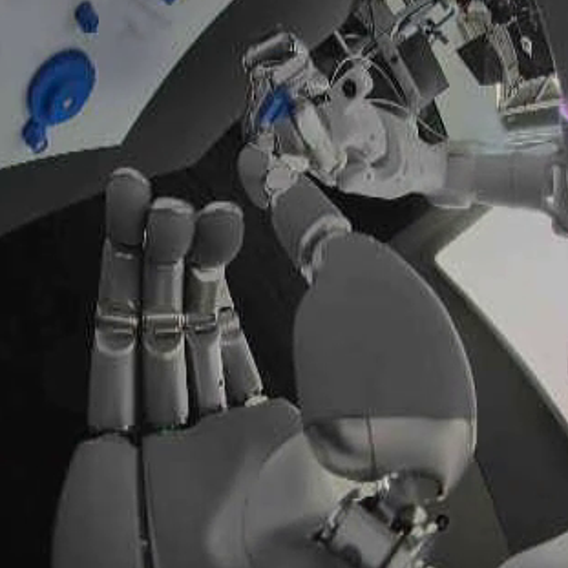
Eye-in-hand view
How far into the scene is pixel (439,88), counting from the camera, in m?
1.111 m
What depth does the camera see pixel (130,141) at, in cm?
30.7 cm
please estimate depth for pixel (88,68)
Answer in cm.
12.8 cm
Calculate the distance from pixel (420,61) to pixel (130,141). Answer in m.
1.546 m
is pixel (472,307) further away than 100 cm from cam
Yes
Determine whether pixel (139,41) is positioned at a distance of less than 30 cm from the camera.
Yes
